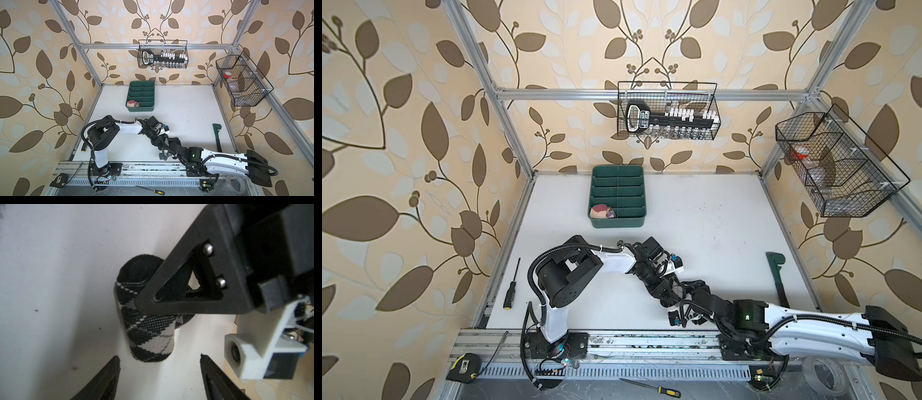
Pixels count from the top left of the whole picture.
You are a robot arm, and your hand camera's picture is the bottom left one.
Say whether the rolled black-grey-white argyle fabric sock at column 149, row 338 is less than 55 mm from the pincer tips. yep
